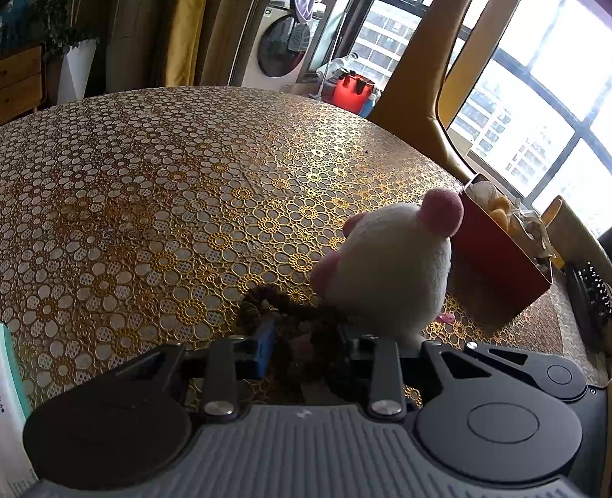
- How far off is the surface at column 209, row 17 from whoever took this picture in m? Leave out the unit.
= 1.008
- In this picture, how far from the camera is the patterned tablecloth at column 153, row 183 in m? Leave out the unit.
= 0.240
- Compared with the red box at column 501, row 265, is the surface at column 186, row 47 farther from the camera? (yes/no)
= Yes.
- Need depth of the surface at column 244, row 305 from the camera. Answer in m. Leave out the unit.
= 0.192
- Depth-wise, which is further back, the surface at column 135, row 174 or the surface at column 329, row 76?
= surface at column 329, row 76
